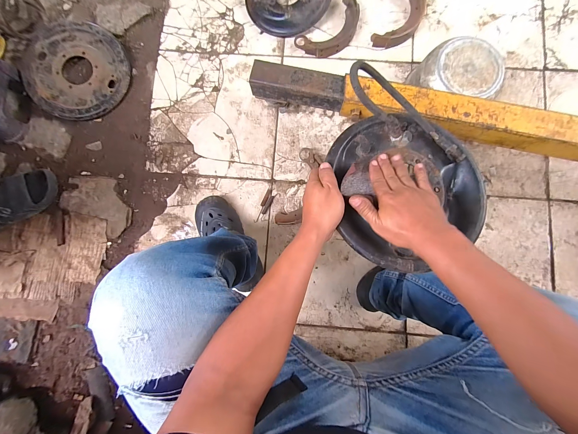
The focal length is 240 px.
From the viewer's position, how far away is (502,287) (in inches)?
9.97

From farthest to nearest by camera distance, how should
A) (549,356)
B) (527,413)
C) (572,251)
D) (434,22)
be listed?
(434,22)
(572,251)
(527,413)
(549,356)

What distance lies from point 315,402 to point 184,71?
2.995 feet

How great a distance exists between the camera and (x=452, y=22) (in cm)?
75.6

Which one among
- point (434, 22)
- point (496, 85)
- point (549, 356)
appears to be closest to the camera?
point (549, 356)

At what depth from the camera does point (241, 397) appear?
0.232 meters

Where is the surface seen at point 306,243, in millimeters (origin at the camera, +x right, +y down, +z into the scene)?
(23, 35, 323)

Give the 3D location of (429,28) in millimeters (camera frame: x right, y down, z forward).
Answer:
(436, -588, 759)

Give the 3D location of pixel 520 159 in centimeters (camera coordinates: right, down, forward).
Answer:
(68.3, -17.0, 71.9)

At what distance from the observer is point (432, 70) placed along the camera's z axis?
624 millimetres

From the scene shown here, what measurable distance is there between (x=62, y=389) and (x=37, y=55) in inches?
36.98

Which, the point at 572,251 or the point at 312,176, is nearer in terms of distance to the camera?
the point at 312,176

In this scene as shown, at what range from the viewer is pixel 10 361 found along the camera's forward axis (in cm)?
64.1

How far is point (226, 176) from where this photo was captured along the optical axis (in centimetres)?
73.6

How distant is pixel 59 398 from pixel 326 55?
3.923ft

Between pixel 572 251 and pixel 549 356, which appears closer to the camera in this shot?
pixel 549 356

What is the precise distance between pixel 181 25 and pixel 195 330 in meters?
0.931

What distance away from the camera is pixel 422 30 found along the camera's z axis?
2.494ft

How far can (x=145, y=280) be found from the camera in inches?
9.70

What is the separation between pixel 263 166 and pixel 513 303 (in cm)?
62.4

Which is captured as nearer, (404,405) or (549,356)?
(549,356)

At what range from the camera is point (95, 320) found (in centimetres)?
24.1

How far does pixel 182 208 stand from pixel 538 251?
3.395 feet
